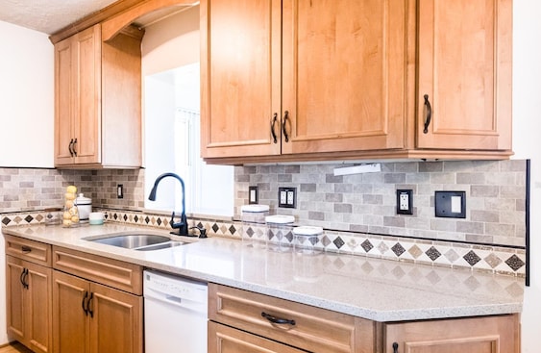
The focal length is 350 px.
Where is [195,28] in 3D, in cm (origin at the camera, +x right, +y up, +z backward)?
(-51, 100, -239)

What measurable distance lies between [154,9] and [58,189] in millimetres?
1748

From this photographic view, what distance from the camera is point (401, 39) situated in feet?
4.25

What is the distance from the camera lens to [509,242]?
1.37 metres

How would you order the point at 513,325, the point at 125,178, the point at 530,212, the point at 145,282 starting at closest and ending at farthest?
the point at 513,325 → the point at 530,212 → the point at 145,282 → the point at 125,178

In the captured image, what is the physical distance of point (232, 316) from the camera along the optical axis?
1324 mm

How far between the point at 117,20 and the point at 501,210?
8.18ft

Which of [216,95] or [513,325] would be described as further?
[216,95]

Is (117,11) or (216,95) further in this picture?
(117,11)

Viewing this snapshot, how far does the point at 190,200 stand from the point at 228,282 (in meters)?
1.83

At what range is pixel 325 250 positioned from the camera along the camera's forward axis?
70.8 inches

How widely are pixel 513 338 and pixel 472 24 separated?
1068mm

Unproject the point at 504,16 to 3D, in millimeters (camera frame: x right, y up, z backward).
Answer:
(845, 575, -1307)

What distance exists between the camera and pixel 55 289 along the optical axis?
2.12m

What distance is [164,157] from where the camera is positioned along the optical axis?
110 inches

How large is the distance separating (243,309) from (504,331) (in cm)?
85

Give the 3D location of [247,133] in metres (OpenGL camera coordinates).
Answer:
(-0.11, 0.21, -1.70)

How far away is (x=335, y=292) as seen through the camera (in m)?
1.16

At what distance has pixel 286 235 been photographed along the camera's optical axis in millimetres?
1905

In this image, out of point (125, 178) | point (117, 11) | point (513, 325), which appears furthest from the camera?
point (125, 178)

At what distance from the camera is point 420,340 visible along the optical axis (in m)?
1.04

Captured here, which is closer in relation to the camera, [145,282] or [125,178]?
[145,282]

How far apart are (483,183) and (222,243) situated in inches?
51.7
